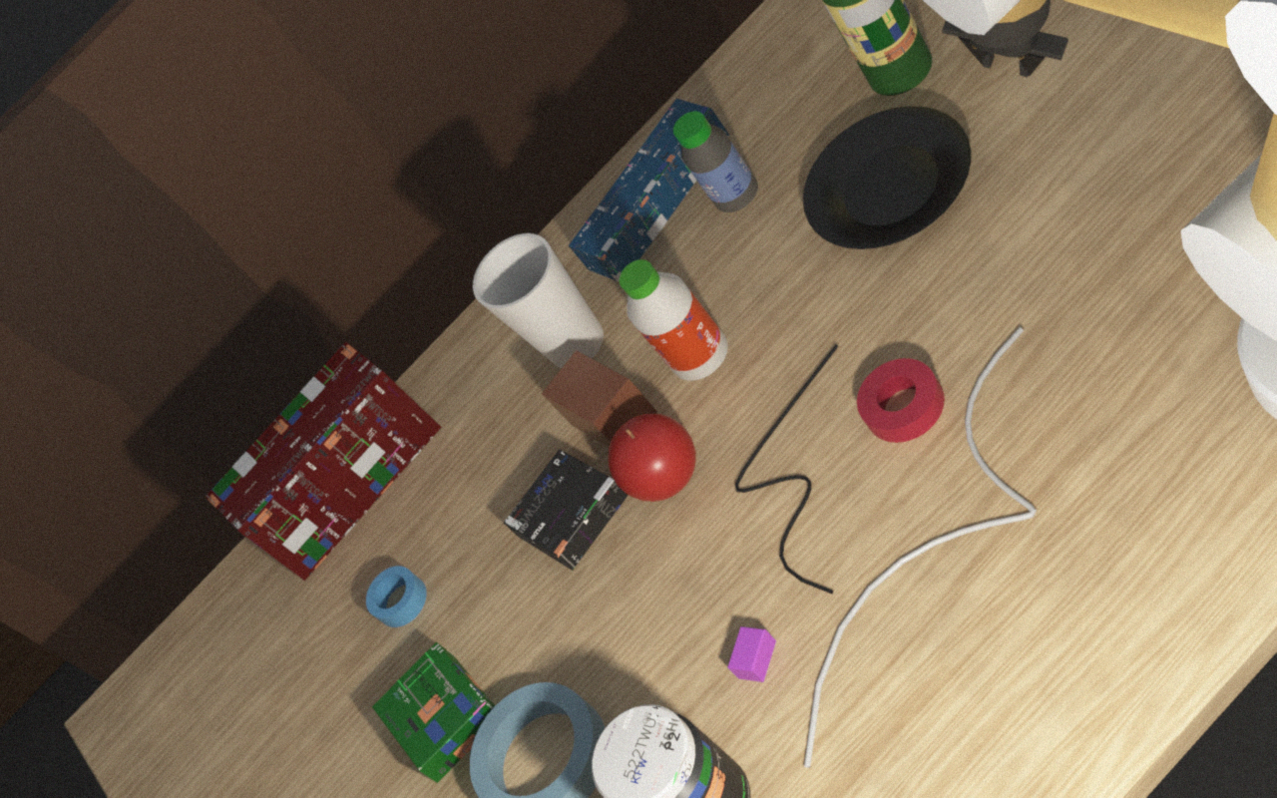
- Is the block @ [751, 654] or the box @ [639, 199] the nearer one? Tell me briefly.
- Checking the block @ [751, 654] against the box @ [639, 199], the one with less depth is the block.
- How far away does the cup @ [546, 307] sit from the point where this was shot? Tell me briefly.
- Seen from the camera, the cup @ [546, 307] lies at a depth of 1.51 meters.
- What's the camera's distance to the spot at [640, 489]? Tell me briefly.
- Along the camera's viewing axis, the spot at [640, 489] is 1.42 meters out.
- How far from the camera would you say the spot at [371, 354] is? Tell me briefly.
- The estimated depth of the spot at [371, 354] from the camera is 1.92 meters.
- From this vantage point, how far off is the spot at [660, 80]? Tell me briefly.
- In this image, the depth of the spot at [660, 80] is roughly 1.97 meters.
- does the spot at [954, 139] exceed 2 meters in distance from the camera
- No.
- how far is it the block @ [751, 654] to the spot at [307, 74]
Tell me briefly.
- The distance of the block @ [751, 654] from the spot at [307, 74] is about 0.75 meters.
